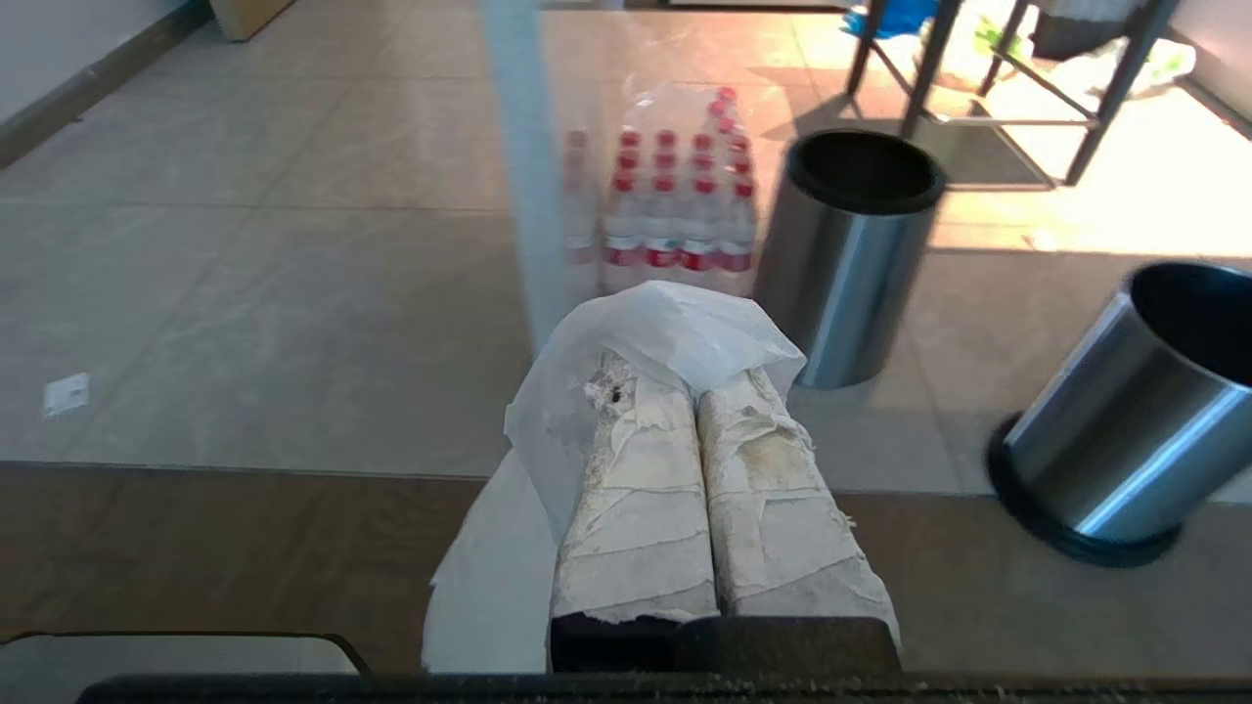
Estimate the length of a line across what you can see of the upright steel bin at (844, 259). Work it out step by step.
Physical span ≈ 20.8 cm
Endpoints: (768, 234), (912, 283)
Span in the image = sqrt((912 - 768)^2 + (283 - 234)^2) = 152 px
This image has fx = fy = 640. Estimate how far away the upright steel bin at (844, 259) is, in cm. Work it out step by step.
Distance from the camera = focal length * physical span / span in the image = 640 * 20.8 / 152 = 87.6 cm
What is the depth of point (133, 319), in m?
1.087
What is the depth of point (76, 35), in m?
1.601
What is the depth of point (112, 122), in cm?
157.4
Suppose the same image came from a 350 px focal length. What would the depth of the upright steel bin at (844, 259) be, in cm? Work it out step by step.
Distance from the camera = focal length * physical span / span in the image = 350 * 20.8 / 152 = 47.9 cm
